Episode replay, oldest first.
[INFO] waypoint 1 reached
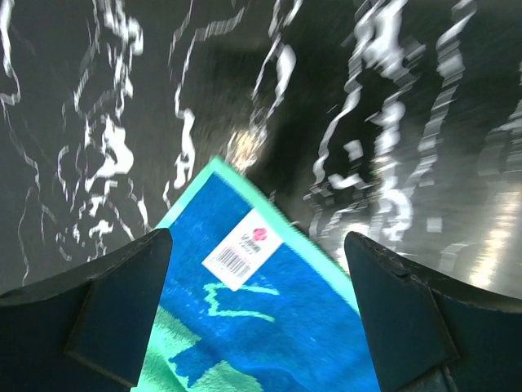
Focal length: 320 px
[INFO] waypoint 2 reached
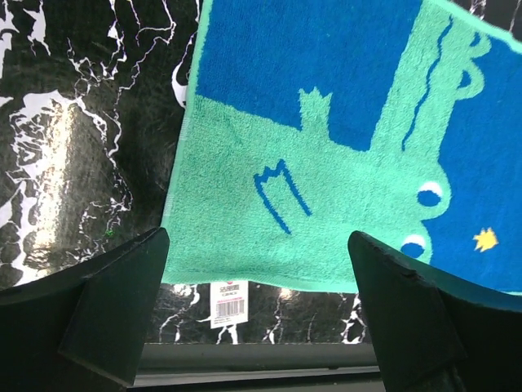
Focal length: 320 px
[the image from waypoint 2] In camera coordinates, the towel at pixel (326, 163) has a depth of 9.9 inches.
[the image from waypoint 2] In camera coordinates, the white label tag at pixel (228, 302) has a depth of 9.7 inches.
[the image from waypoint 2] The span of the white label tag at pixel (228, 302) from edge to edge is 1.2 inches.
